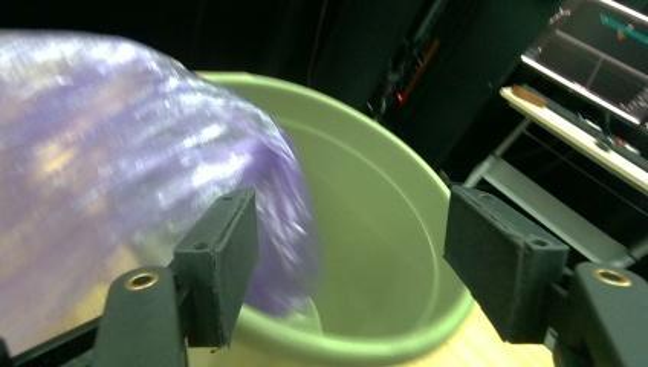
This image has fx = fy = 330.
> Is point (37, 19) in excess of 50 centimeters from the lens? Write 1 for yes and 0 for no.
1
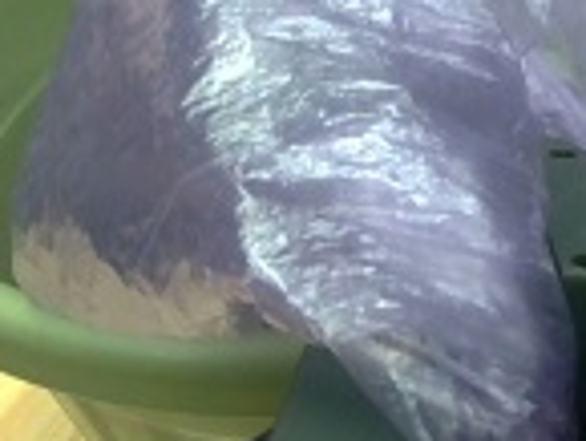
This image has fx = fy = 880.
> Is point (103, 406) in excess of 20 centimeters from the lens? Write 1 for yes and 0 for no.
0
